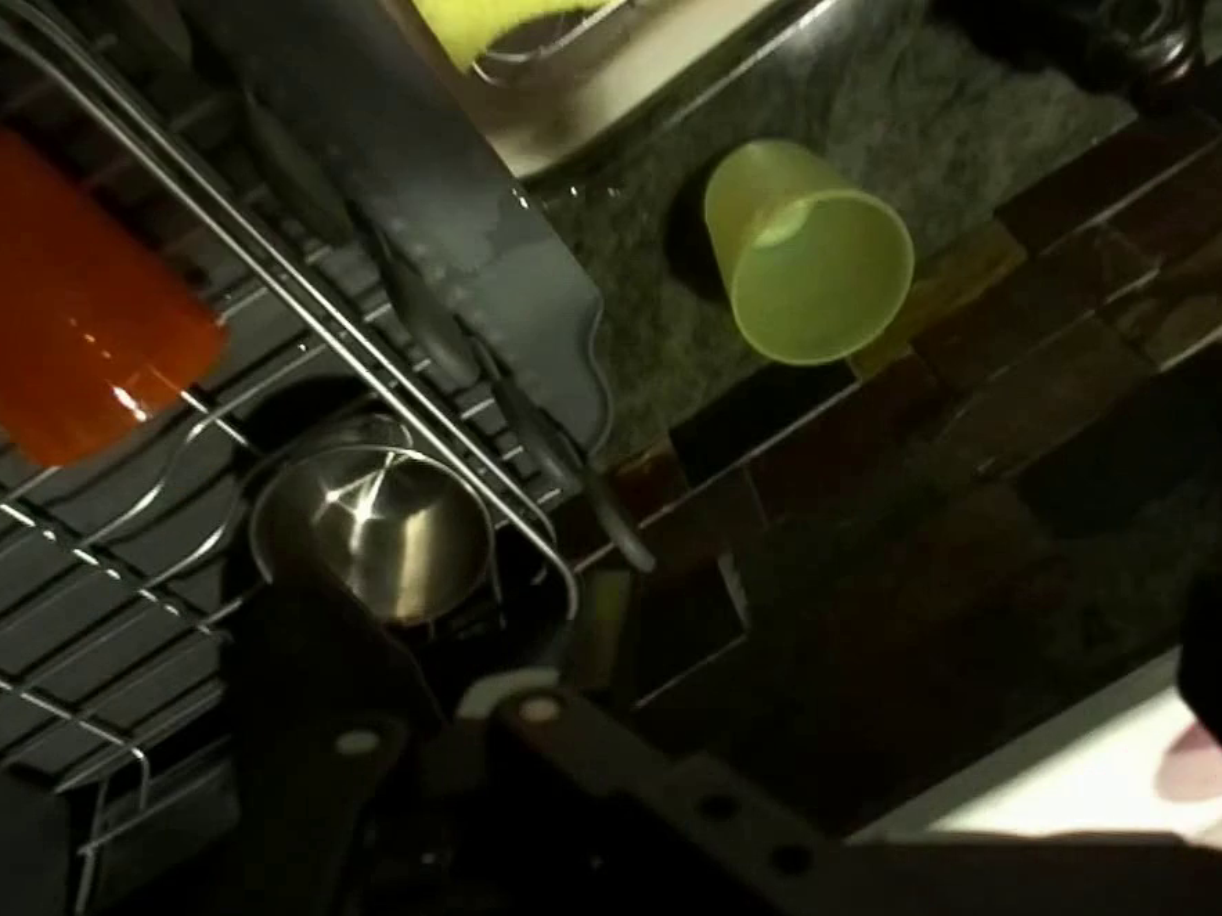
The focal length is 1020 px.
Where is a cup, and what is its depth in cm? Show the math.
Position in the image: (814, 251)
Endpoints: (777, 140), (847, 352)
Size in the image = sqrt((847 - 777)^2 + (352 - 140)^2) = 223 px
Actual size ≈ 9.5 cm
Depth = focal length * actual size / size in the image = 1020 * 9.5 / 223 = 43.5 cm
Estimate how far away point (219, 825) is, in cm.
47.1
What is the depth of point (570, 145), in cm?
44.5
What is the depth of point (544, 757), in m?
0.106
